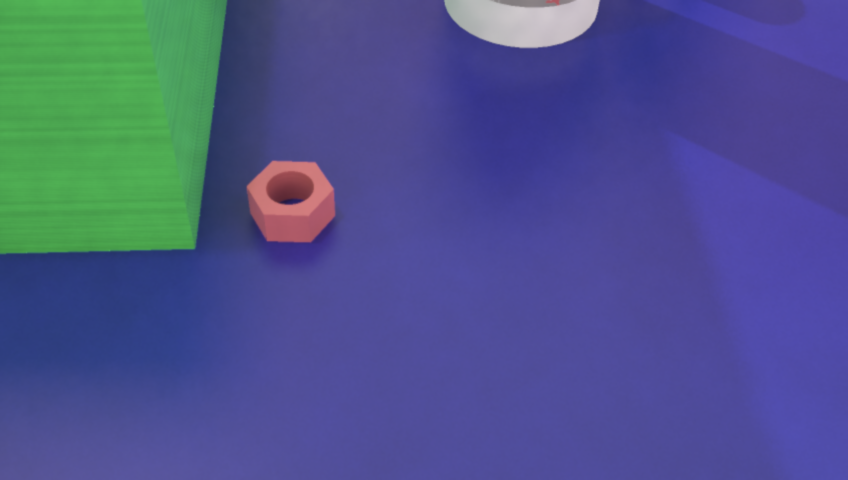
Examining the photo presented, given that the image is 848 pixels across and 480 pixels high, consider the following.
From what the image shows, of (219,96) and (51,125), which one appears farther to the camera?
(219,96)

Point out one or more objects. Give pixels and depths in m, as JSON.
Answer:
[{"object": "nut", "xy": [291, 187], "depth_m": 0.262}]

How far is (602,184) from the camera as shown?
0.272 metres

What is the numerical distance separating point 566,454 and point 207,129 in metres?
0.135

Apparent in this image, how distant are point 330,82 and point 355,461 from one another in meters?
0.128

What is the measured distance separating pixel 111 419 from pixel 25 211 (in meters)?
0.058

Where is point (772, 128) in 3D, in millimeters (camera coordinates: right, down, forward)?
(102, -33, 290)

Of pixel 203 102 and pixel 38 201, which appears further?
pixel 203 102

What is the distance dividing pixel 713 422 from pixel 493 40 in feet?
0.474

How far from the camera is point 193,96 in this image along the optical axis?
0.839 ft

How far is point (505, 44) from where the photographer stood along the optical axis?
12.31 inches

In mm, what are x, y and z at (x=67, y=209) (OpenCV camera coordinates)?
(-86, -7, 239)

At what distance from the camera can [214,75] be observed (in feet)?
0.962

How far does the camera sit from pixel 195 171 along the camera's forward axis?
0.256m

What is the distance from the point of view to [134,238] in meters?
0.248

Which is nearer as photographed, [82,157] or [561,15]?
[82,157]

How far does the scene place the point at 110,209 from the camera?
0.788 ft

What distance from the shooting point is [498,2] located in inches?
11.90
